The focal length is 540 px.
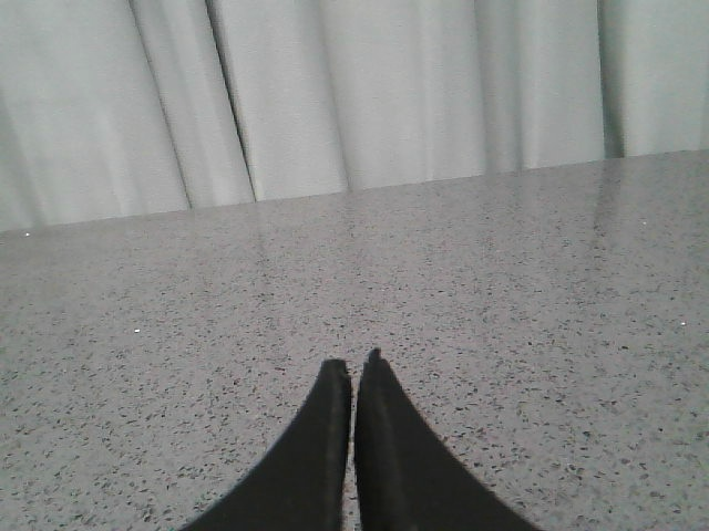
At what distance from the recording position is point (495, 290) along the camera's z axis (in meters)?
0.36

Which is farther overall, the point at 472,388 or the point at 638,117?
the point at 638,117

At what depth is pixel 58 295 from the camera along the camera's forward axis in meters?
0.43

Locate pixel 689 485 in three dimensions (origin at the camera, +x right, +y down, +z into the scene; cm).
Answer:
(12.2, 8.8, 20.1)

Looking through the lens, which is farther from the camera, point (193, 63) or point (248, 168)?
point (248, 168)

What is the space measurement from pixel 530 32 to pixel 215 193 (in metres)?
0.37

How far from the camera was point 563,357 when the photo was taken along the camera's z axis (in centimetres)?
28.0

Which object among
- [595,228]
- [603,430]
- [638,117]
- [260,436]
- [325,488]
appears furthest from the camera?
[638,117]

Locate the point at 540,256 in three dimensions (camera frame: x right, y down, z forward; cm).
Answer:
(13.5, 0.9, 40.1)

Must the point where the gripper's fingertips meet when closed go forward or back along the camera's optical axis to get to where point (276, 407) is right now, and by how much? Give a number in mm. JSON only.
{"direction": "forward", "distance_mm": 152}

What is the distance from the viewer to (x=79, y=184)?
1.960ft

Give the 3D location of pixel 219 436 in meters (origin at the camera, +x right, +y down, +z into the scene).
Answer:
(-0.063, 0.089, 0.253)

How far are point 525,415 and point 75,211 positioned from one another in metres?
0.54

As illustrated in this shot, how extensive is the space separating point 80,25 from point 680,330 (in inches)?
22.42

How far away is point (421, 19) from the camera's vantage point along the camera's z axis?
549 millimetres

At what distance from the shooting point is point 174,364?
315 mm

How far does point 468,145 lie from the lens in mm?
602

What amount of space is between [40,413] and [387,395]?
262mm

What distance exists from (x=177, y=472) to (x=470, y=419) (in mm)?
129

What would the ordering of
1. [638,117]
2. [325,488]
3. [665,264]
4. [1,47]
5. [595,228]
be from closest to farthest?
[325,488], [665,264], [595,228], [1,47], [638,117]

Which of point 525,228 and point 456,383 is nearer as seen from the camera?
point 456,383

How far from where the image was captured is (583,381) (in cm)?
26.1

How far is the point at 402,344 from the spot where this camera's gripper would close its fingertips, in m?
0.20

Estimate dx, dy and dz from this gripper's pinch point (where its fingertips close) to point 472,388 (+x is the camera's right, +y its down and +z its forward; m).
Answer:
(0.057, 0.037, 0.149)

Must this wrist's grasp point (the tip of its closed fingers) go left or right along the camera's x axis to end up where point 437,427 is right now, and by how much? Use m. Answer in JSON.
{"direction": "right", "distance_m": 0.037}

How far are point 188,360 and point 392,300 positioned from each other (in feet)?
0.43

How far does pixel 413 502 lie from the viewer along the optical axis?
66 millimetres
